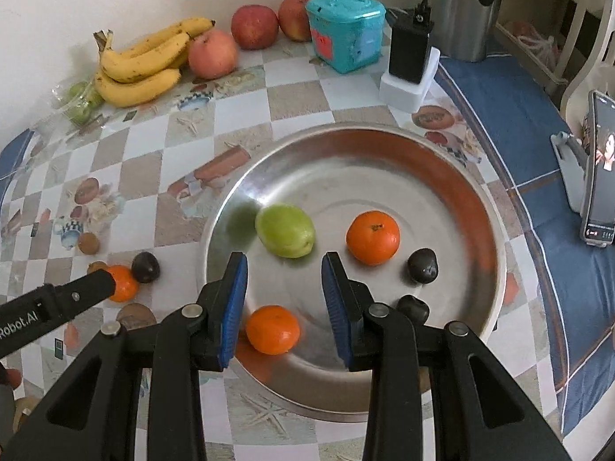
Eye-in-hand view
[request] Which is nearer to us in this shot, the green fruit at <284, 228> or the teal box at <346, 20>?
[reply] the green fruit
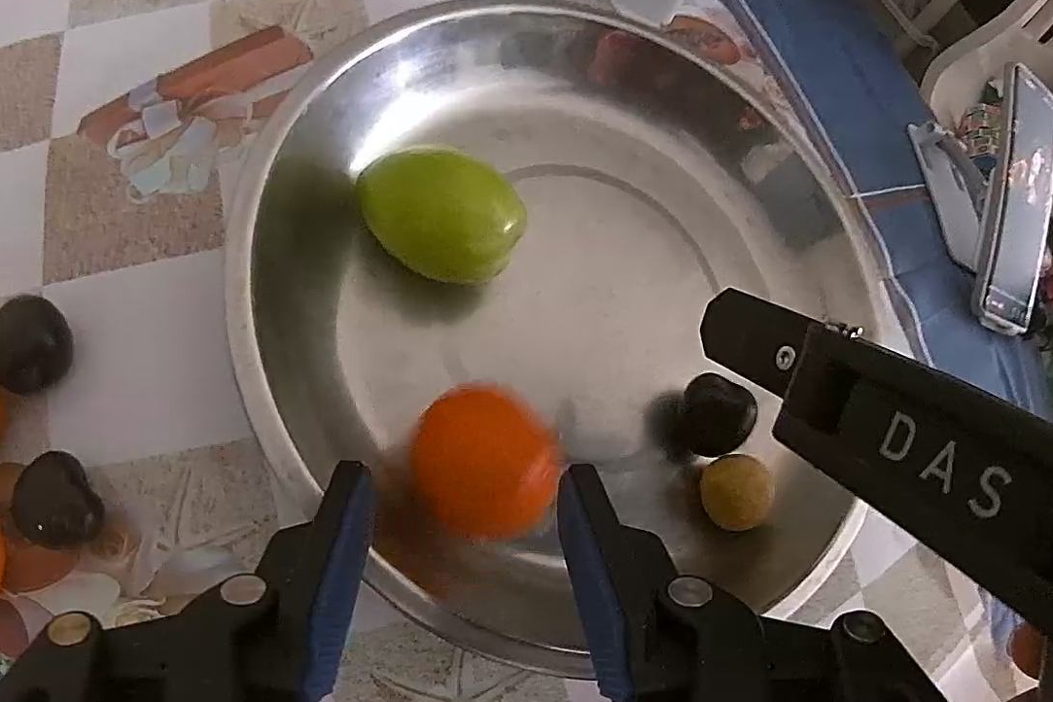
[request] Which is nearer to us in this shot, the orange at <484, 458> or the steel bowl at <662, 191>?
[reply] the orange
